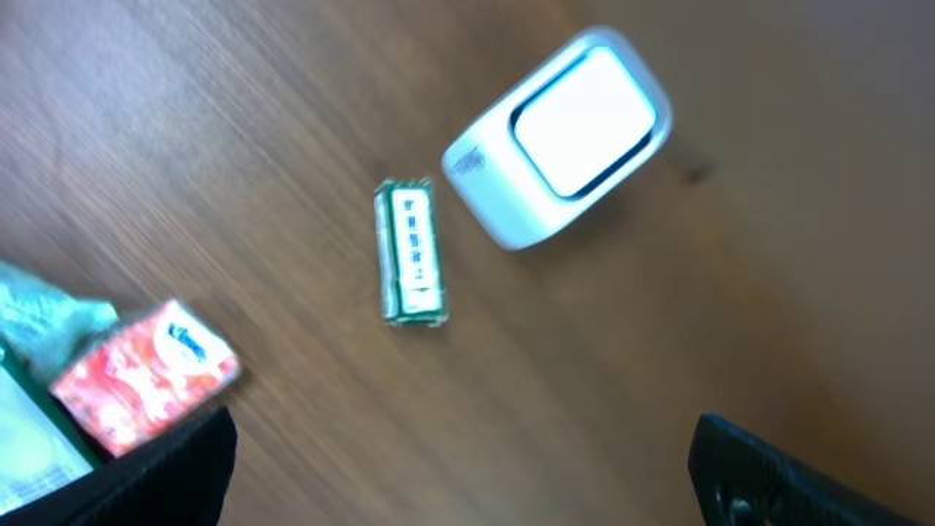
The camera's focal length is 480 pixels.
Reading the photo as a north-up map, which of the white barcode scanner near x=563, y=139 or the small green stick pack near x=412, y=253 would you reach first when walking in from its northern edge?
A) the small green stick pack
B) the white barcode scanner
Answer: B
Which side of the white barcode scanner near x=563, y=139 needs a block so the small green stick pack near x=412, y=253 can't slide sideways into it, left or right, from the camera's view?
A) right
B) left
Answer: B
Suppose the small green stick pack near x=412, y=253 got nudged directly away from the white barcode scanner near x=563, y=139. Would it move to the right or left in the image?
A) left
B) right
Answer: A
